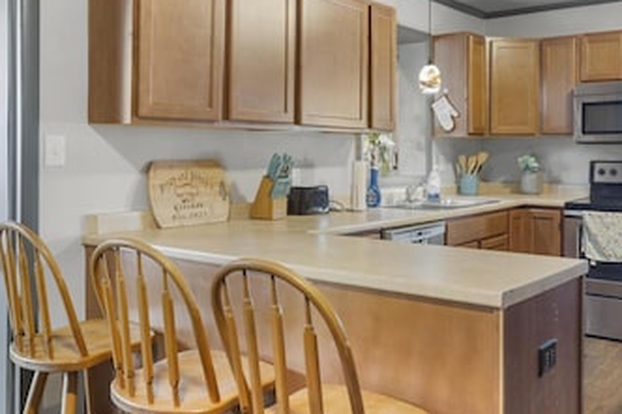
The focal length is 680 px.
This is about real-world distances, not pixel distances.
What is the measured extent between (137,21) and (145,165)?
0.68 metres

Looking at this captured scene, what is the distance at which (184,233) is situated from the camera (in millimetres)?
2863

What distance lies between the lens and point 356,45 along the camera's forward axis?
3.56 metres

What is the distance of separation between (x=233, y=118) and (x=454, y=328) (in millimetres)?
1567

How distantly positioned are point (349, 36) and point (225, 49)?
0.87 metres

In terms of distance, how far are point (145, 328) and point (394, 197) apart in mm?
2889

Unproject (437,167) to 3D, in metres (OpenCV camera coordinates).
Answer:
(0.95, -0.30, 5.02)

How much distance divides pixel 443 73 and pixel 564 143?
1.11 metres

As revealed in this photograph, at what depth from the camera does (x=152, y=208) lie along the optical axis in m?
2.98

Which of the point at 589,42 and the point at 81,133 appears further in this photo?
the point at 589,42

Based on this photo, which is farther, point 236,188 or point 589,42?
point 589,42

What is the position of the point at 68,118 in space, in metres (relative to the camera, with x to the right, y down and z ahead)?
(-0.93, -0.35, 2.69)

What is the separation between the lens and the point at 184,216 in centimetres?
311

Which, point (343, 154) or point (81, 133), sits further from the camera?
point (343, 154)

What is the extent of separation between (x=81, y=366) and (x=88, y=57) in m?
1.22

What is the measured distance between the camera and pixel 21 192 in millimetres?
2542

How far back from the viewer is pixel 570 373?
1.97m

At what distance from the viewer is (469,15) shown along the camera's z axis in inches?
206

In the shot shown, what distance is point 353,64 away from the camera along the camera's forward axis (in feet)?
11.7

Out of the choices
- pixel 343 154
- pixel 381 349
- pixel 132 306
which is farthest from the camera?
pixel 343 154

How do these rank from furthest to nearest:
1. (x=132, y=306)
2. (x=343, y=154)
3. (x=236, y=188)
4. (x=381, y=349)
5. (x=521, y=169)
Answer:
(x=521, y=169)
(x=343, y=154)
(x=236, y=188)
(x=132, y=306)
(x=381, y=349)

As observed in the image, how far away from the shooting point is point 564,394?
1.94 metres

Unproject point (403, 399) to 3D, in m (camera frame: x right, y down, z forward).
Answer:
(0.25, 0.50, 1.82)
